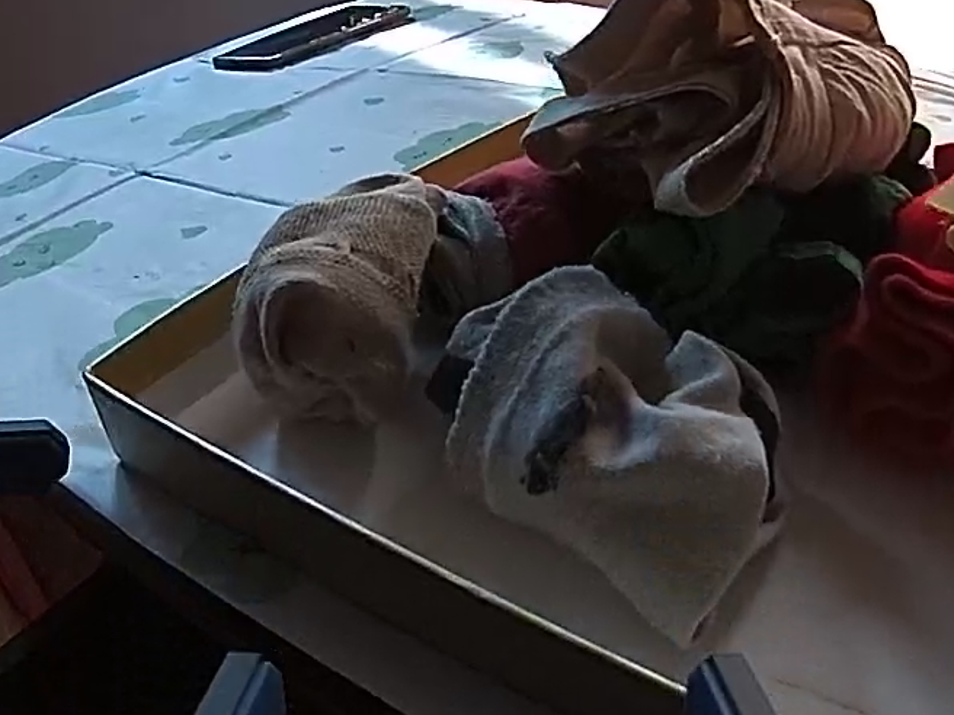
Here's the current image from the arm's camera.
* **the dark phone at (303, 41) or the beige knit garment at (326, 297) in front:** beige knit garment
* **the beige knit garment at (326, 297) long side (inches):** 2.7
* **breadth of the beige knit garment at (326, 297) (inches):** 1.9
